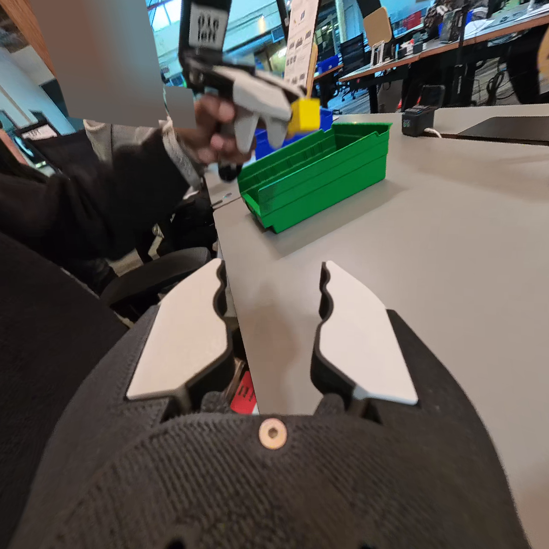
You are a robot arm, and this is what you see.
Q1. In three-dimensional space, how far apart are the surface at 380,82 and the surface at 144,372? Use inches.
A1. 122.2 inches

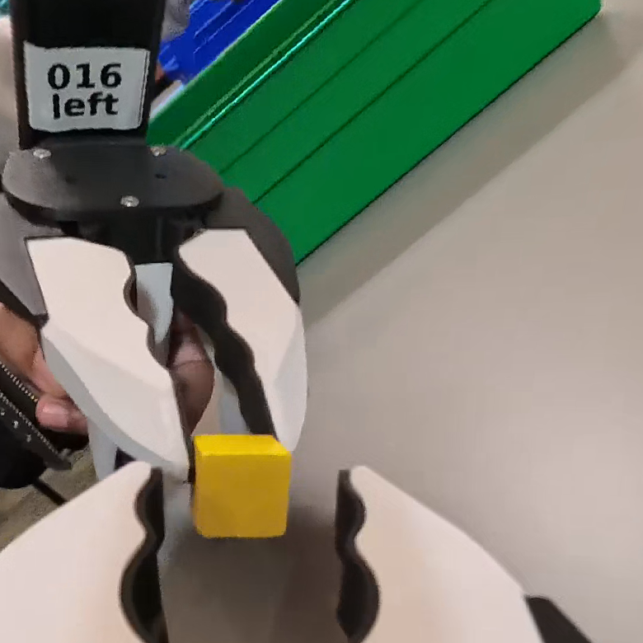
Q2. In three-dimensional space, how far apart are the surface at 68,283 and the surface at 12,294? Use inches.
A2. 0.6 inches

